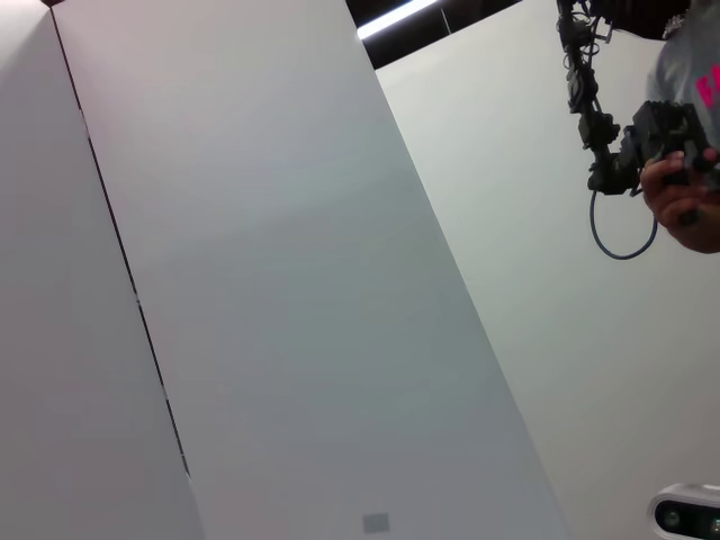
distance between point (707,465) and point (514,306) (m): 0.83
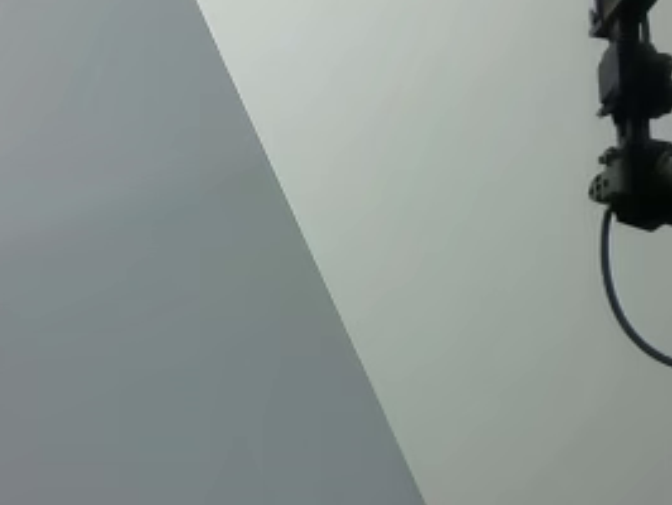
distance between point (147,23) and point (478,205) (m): 1.99
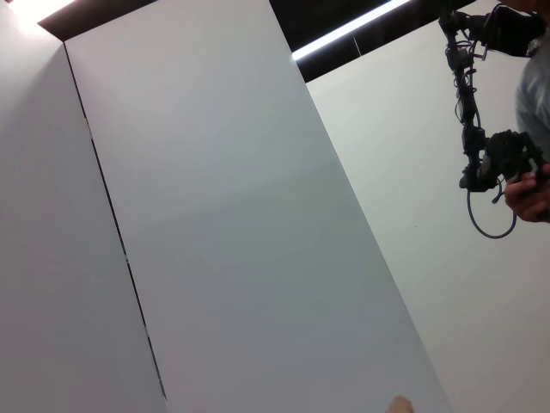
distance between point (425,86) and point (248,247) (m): 2.33
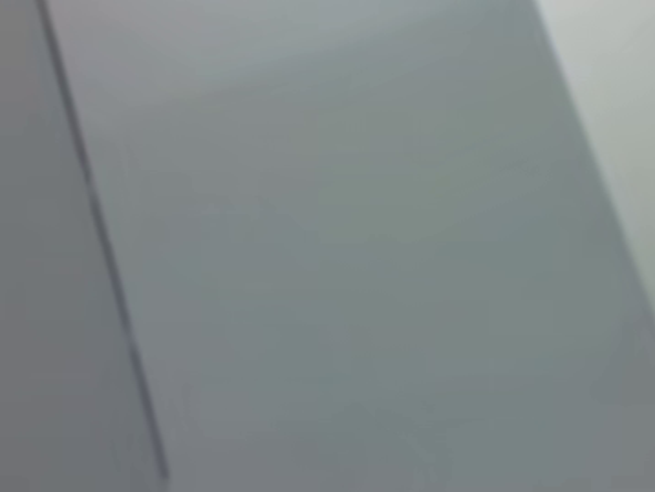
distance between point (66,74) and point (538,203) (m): 0.41
